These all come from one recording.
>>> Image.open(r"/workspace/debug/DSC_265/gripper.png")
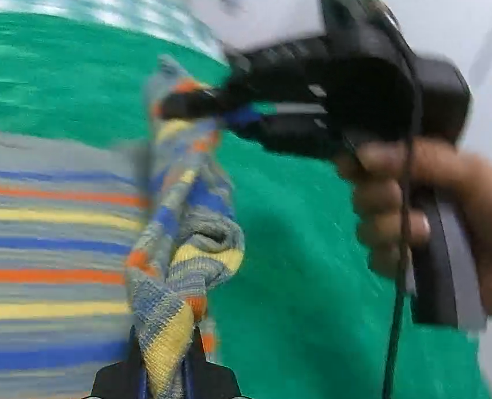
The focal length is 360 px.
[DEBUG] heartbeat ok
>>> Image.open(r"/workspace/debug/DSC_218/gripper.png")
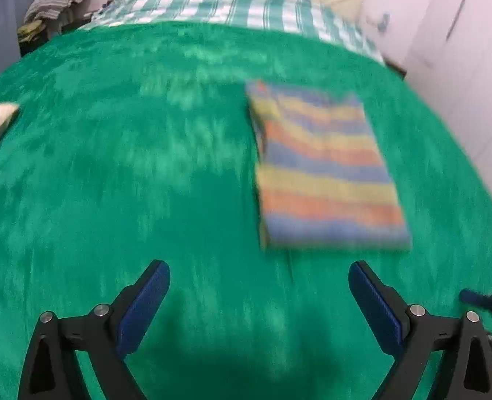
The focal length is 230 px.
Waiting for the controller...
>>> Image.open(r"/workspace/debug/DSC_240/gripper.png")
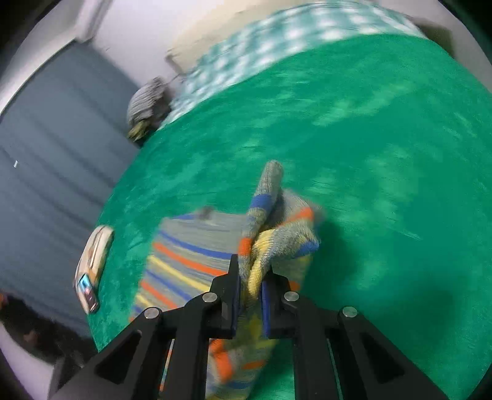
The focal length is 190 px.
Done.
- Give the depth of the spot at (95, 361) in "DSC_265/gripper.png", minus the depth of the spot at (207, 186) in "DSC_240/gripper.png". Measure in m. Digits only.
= -0.200
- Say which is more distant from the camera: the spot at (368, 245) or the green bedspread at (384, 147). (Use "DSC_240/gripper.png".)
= green bedspread at (384, 147)
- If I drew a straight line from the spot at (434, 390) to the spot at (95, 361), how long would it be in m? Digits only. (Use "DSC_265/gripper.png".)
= 0.389
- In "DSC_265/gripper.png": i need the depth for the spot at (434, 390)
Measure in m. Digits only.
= 0.333
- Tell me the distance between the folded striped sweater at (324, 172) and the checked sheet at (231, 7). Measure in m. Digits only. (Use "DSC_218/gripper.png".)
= 1.142
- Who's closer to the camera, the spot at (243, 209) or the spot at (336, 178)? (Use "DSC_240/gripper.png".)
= spot at (336, 178)
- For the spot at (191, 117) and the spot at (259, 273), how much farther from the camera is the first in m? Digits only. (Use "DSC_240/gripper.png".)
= 0.619
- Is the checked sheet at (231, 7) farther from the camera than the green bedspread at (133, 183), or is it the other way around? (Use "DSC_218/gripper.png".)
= checked sheet
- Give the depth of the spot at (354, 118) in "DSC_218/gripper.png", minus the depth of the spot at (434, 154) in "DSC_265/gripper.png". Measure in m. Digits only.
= 0.135
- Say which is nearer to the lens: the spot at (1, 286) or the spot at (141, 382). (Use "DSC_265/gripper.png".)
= spot at (141, 382)
